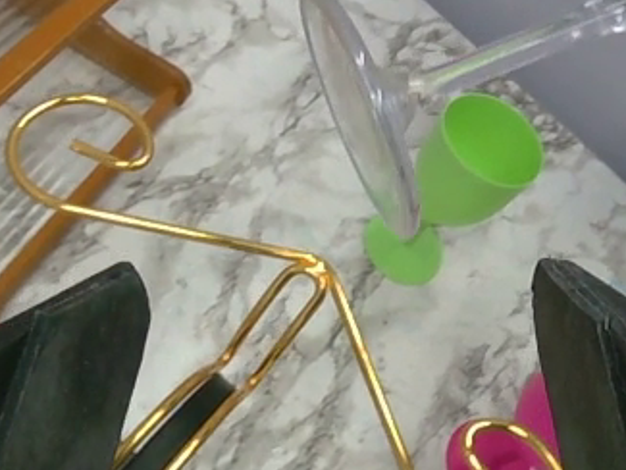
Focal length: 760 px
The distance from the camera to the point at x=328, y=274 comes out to 29.3 cm.
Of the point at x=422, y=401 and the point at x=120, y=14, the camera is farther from the point at x=120, y=14.
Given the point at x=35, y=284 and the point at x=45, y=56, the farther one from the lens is the point at x=35, y=284.
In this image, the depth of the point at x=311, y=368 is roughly 59.0 cm.
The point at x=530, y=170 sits 54.5 cm from the camera.
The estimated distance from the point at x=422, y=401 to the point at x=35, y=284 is 30.5 cm.
